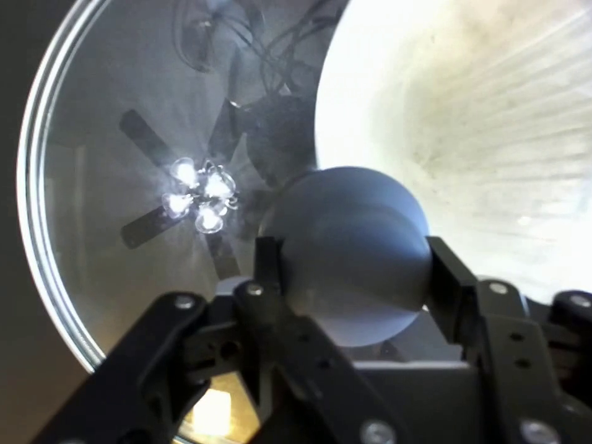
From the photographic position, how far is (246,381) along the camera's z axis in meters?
0.121

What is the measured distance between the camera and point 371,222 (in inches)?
5.94

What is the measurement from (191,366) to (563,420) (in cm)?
7.8

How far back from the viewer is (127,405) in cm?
8.2

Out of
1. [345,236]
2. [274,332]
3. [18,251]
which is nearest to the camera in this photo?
[274,332]

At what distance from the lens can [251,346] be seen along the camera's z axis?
0.113 meters

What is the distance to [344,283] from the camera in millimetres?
149

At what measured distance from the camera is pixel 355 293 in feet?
0.488

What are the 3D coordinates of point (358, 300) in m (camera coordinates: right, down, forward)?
(0.020, 0.026, 0.149)

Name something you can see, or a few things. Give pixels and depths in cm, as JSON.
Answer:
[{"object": "grey round knob", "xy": [354, 278], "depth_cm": 14.8}]

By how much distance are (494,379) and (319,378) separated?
0.032 meters

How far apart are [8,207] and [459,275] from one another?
0.400m

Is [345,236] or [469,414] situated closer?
[469,414]

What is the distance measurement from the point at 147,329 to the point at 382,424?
0.059 m

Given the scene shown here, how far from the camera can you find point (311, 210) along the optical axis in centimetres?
15.7

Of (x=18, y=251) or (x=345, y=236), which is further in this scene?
(x=18, y=251)

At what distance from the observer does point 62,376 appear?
1.546 ft

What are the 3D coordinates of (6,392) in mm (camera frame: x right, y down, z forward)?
(-328, 194, 494)
